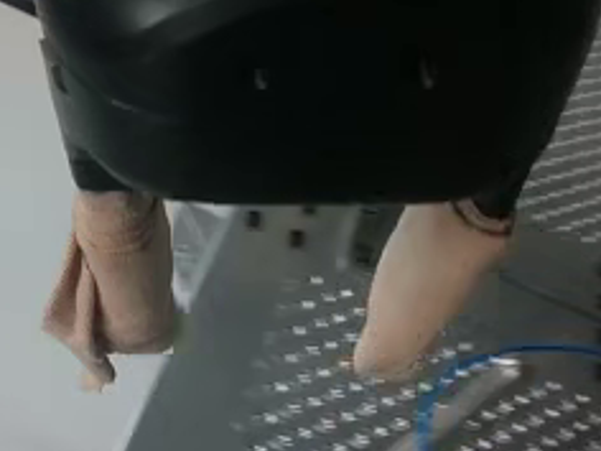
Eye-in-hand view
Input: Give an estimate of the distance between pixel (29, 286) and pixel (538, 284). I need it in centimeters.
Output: The distance separating pixel (29, 286) and pixel (538, 284) is roughly 33.2 centimeters.
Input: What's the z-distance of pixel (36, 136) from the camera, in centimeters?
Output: Pixel (36, 136) has a depth from the camera of 46.6 centimeters.
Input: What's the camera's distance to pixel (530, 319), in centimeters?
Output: From the viewpoint of this photo, pixel (530, 319) is 51.3 centimeters away.
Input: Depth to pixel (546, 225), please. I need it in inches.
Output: From where the picture was taken, pixel (546, 225) is about 22.6 inches away.
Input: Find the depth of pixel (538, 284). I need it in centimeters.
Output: The camera sees pixel (538, 284) at a depth of 53.6 centimeters.
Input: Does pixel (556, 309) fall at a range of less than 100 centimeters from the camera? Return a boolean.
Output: true
